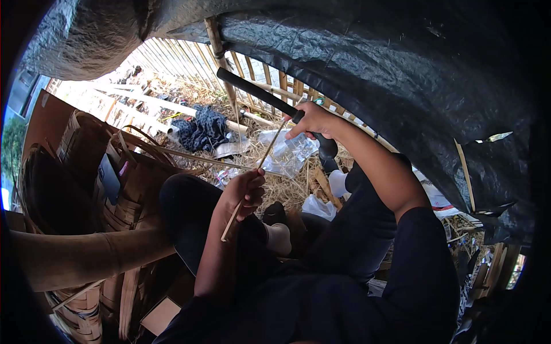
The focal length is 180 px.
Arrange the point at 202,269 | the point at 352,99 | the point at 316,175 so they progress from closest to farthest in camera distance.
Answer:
1. the point at 202,269
2. the point at 352,99
3. the point at 316,175

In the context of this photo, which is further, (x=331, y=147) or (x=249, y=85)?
(x=249, y=85)

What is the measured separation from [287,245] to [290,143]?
0.69 meters

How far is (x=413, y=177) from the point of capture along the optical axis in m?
0.27

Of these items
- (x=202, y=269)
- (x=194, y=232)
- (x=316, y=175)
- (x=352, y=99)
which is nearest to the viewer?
(x=202, y=269)

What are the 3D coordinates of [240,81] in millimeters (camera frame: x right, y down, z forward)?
(-87, -233, 450)

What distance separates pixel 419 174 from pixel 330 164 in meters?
0.63

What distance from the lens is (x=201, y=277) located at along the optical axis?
313 millimetres

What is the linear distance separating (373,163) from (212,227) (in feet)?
1.16

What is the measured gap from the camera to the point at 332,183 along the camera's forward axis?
2.655 ft

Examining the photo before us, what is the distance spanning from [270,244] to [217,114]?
1.04 metres

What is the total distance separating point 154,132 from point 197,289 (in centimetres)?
154.7

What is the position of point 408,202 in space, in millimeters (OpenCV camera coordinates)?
(274, 76, 270)

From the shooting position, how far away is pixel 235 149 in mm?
1307

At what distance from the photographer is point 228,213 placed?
1.073ft

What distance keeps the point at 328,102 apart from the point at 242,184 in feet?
2.35

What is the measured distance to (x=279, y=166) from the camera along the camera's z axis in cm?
114.9

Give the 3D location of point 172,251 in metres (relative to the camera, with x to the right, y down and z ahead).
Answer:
(-0.259, 0.224, 0.362)

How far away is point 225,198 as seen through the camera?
1.094 feet

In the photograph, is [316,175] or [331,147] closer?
[331,147]

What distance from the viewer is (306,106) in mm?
397

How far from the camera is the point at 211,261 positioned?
0.32m
